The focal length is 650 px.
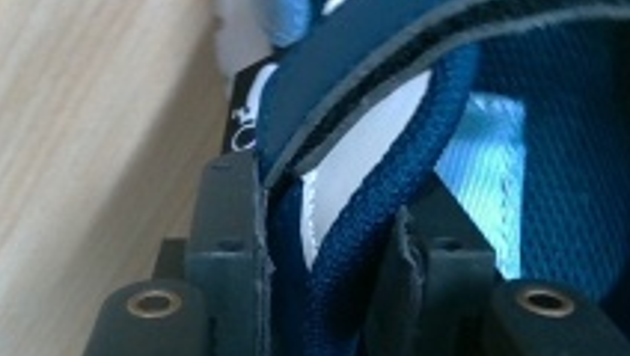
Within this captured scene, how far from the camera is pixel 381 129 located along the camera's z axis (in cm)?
10.3

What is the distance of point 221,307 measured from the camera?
3.24 inches

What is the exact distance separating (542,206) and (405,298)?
0.069 m

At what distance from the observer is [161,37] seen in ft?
0.537

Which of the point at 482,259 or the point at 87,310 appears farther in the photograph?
the point at 87,310

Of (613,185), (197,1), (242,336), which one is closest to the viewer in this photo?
(242,336)

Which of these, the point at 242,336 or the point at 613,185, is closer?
the point at 242,336

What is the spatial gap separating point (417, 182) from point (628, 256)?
66 mm

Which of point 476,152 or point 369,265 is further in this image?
point 476,152

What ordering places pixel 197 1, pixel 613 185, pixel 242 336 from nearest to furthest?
pixel 242 336
pixel 613 185
pixel 197 1

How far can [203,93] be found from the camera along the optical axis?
0.164 meters

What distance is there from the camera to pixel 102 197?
15.7cm

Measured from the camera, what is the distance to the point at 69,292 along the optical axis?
15.4 centimetres

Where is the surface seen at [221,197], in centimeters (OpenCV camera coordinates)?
(-1.4, 0.3, 9.6)

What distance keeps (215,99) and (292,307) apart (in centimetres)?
8.0

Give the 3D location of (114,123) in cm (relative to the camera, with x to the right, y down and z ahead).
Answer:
(-5.0, -1.4, 15.9)

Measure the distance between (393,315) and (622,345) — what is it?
0.099ft

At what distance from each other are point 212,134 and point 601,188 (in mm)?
91

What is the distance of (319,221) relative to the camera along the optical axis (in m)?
0.102

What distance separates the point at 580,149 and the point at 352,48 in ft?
0.237

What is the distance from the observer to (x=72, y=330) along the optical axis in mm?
153

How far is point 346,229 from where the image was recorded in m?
0.098

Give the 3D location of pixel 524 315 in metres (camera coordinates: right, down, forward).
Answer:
(0.024, 0.016, 0.075)
